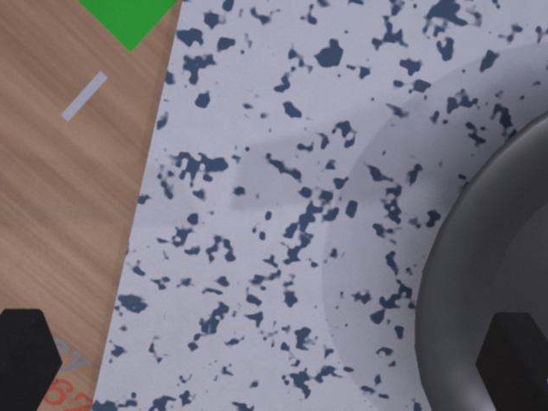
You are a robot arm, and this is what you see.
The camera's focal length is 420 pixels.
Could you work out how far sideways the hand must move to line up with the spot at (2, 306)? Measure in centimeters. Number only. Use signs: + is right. -11
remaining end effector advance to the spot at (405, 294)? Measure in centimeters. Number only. 6
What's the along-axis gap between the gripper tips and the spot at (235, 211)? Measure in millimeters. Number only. 65
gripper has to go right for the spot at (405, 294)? yes
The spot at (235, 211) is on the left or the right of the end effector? left
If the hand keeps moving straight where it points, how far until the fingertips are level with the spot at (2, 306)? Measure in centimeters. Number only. 5
